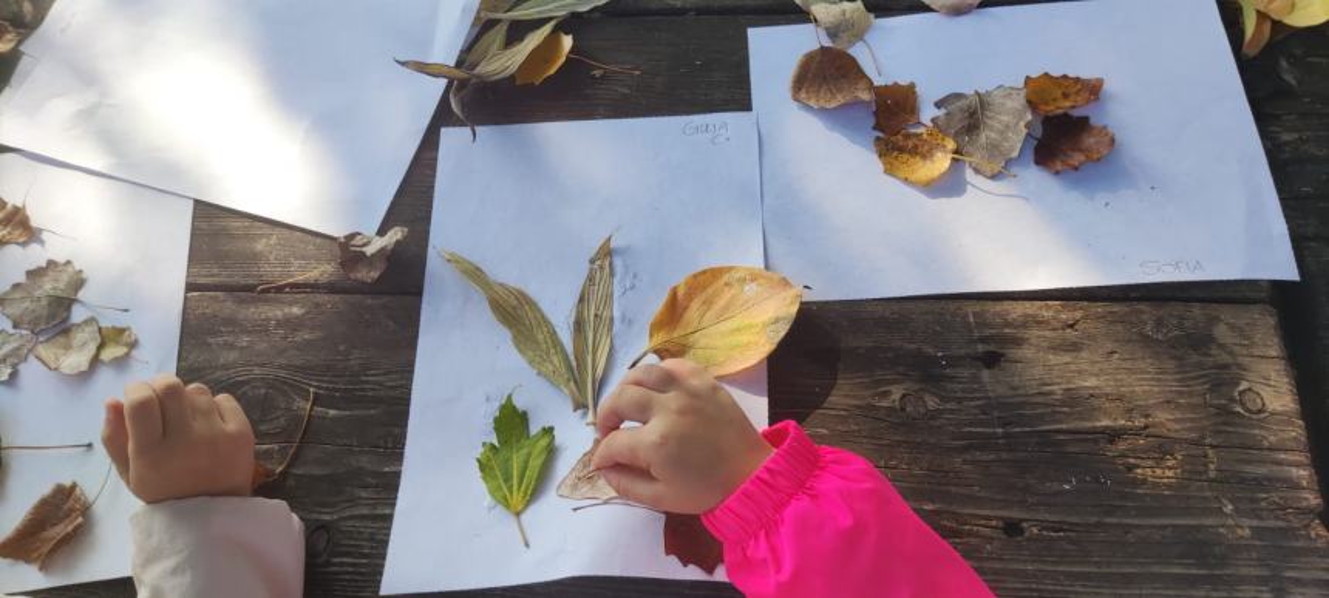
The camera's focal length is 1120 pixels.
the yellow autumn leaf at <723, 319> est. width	0.065 m.
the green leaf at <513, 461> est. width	0.042 m.
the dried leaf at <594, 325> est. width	0.025 m.
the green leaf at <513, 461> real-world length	0.090 m.
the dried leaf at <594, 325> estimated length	0.114 m.
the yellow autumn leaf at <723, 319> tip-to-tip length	0.110 m.
